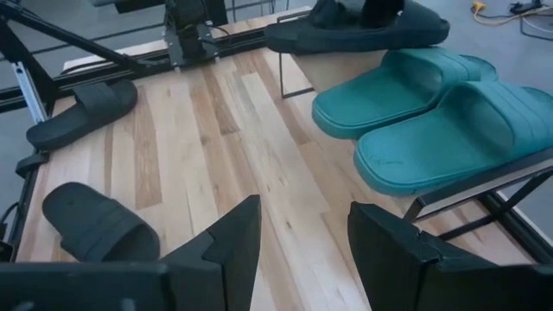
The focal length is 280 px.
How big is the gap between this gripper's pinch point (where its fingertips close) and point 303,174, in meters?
0.396

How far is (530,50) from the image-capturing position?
2.098 meters

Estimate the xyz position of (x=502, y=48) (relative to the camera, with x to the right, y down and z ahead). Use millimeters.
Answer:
(1734, -828, 2141)

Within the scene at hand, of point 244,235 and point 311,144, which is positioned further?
point 311,144

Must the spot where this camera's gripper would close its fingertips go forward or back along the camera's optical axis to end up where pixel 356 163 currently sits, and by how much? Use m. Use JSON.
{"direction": "forward", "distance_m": 0.194}

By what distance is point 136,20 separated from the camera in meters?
2.840

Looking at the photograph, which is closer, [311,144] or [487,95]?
[487,95]

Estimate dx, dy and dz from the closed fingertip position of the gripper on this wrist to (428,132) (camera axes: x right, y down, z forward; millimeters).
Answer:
(158, -45, 204)

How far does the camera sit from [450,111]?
0.329 meters

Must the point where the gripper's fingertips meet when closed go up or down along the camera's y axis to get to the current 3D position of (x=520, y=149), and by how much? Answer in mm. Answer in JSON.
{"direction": "up", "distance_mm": 25}

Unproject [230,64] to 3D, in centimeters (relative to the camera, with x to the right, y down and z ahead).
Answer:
(-12.6, -24.4, 74.6)

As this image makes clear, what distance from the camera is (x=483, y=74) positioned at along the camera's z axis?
0.354 m

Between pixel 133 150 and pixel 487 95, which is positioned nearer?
pixel 487 95

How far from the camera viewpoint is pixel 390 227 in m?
0.077

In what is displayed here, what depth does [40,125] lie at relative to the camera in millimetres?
585

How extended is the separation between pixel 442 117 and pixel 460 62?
0.262 ft

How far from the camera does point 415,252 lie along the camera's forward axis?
6.3 centimetres

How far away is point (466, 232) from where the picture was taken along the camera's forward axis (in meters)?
0.416

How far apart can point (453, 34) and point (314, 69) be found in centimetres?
249.5

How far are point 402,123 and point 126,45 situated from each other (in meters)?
2.819

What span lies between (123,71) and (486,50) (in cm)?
252.8

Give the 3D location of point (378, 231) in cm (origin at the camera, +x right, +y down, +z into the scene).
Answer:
(2.8, 2.1, 7.8)

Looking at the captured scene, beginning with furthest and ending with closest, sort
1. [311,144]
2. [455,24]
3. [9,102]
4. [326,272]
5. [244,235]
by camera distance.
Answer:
1. [455,24]
2. [9,102]
3. [311,144]
4. [326,272]
5. [244,235]

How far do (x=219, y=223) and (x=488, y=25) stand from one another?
3136 mm

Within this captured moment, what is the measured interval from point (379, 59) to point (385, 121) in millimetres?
145

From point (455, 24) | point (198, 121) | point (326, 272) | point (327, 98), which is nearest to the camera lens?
point (327, 98)

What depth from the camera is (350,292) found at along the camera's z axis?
37.6 centimetres
